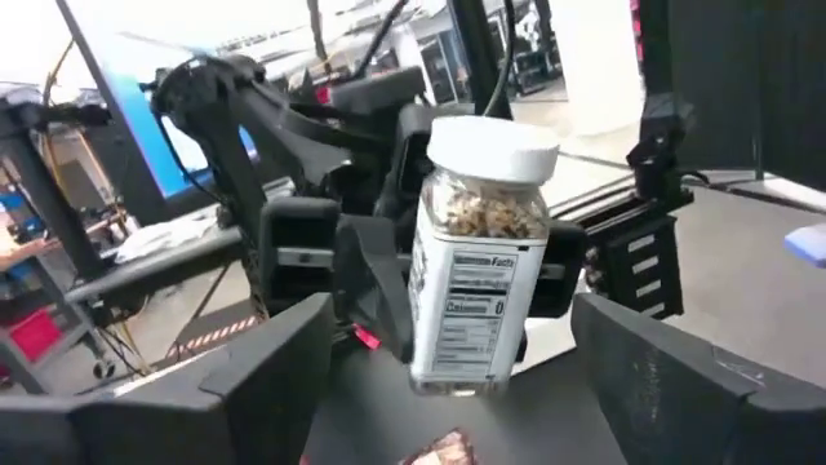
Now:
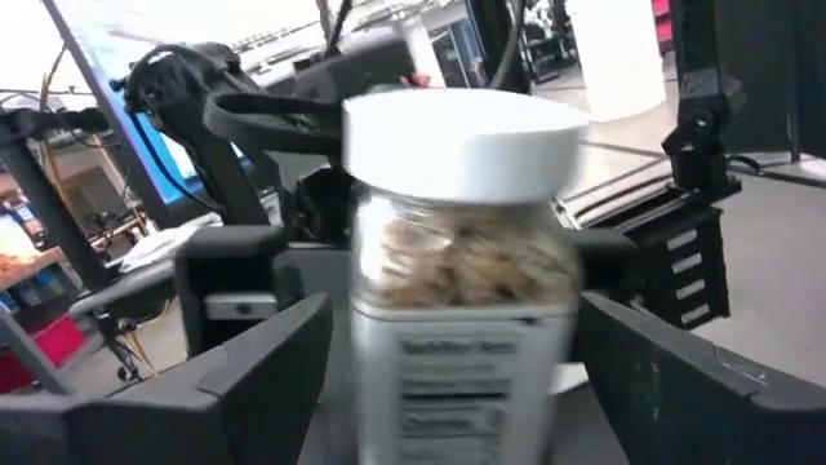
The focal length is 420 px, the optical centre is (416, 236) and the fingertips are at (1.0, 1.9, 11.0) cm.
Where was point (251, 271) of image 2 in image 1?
[305, 234]
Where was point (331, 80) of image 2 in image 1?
[364, 97]
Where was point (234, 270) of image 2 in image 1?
[294, 231]
